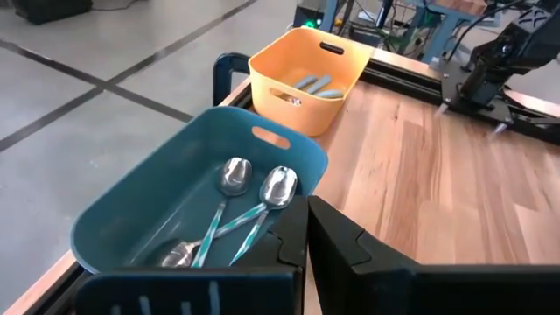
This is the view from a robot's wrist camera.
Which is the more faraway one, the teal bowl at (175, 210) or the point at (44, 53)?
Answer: The point at (44, 53)
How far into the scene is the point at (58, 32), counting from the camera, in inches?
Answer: 85.2 in
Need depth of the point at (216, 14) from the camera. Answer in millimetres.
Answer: 2873 mm
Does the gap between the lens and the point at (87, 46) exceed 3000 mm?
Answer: No
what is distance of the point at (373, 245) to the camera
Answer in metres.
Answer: 0.067 m
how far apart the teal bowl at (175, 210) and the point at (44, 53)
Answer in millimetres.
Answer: 2394 mm
